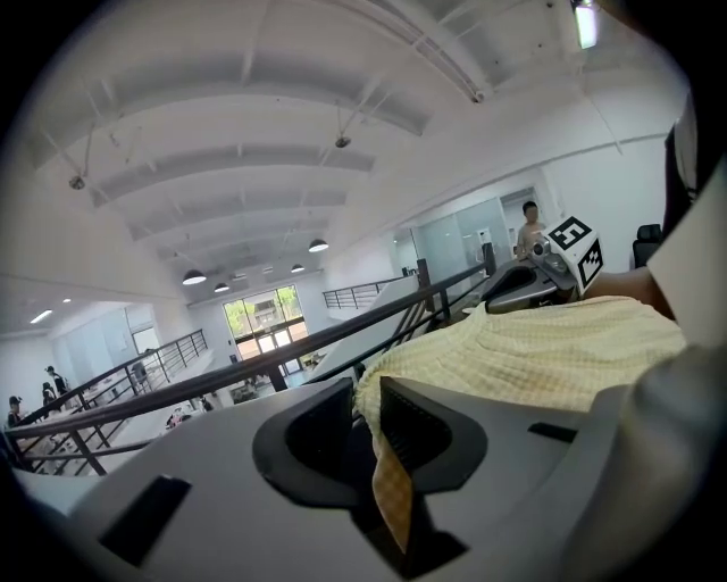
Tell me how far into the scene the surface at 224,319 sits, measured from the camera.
619 cm
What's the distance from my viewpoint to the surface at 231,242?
432 cm
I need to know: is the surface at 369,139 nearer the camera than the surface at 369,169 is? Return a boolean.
true
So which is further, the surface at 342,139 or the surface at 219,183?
the surface at 219,183
